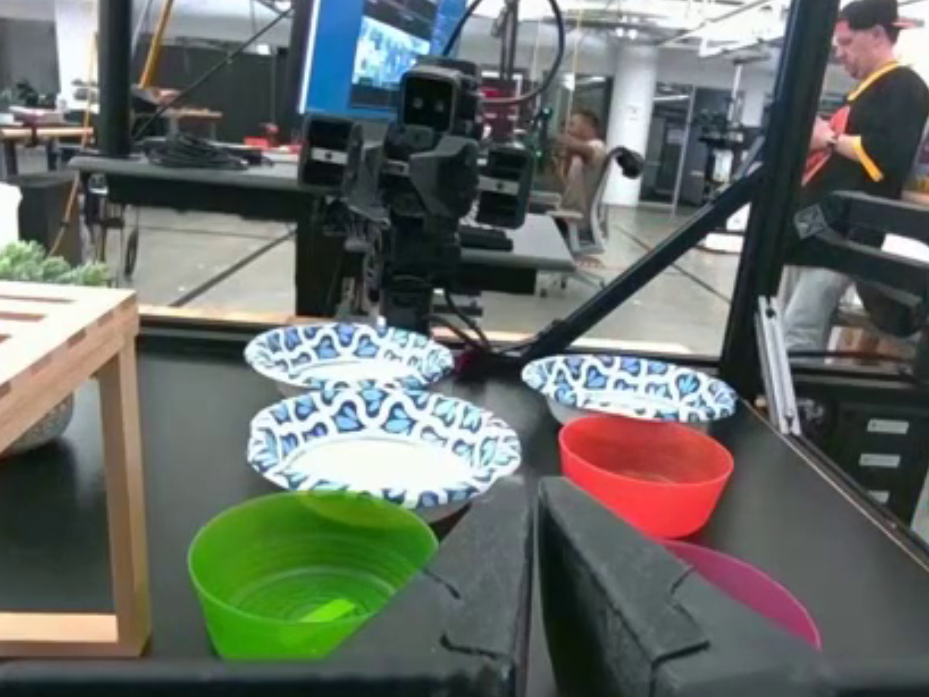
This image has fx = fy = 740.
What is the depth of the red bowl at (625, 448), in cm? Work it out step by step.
Actual size ≈ 12.1 cm
Opposite edges: (563, 427), (713, 503)
Size in pixels = sqrt((713 - 563)^2 + (503 - 427)^2) = 168 px
Depth = focal length * actual size / size in pixels = 740 * 12.1 / 168 = 53.3 cm
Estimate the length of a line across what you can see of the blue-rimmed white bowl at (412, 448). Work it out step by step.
Actual size ≈ 18.2 cm
Opposite edges: (251, 434), (518, 458)
Size in pixels = sqrt((518 - 251)^2 + (458 - 434)^2) = 268 px
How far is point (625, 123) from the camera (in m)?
4.349
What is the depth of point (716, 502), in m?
0.552
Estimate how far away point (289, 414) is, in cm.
54.3
